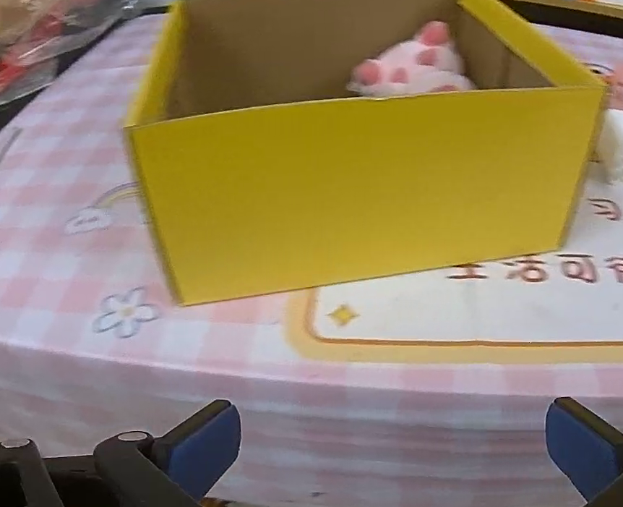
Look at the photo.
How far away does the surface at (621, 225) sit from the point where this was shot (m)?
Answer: It's about 0.340 m away.
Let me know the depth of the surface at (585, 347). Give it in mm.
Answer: I'd estimate 268 mm.
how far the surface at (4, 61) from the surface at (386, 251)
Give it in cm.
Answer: I get 55.1 cm.
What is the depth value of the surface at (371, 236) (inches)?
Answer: 11.5 in.
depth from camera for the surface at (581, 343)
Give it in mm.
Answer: Approximately 270 mm.
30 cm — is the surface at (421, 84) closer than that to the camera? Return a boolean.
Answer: false
